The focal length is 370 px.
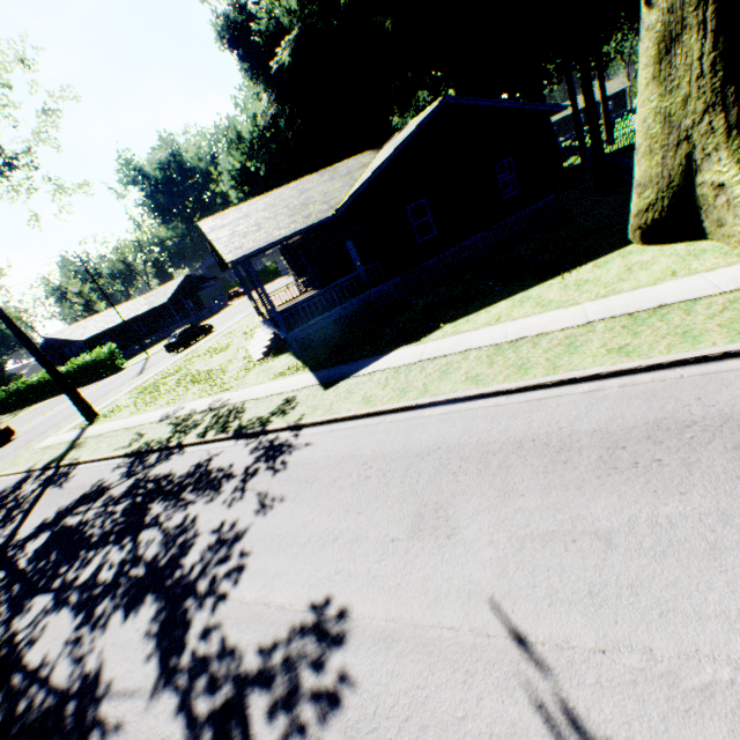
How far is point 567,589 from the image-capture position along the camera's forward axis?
3777mm

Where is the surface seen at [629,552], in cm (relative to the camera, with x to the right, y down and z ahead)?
(270, 189, 384)

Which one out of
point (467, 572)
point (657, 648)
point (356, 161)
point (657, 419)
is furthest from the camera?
point (356, 161)

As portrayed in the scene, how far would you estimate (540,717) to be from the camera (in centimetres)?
303

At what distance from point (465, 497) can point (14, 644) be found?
8.43 metres

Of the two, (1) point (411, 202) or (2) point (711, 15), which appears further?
(1) point (411, 202)

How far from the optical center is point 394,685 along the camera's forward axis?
3656 mm

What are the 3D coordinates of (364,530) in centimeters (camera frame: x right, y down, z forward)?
(-8, 242, 560)

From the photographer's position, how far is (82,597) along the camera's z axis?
7027 millimetres

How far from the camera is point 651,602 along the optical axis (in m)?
3.39

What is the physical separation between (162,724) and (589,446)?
20.8 ft

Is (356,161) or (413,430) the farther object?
(356,161)

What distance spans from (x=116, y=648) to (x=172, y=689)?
5.59ft

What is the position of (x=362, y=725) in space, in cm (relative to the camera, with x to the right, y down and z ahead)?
(-7, 334, 348)

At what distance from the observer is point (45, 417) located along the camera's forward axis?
31156 mm

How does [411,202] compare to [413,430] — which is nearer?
[413,430]

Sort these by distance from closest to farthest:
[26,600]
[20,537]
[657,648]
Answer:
[657,648], [26,600], [20,537]

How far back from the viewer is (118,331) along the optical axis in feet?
164

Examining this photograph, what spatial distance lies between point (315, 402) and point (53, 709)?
277 inches

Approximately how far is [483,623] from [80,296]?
313 feet

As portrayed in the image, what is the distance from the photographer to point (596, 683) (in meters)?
3.07

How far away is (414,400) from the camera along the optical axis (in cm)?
820

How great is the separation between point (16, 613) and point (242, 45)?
3361cm
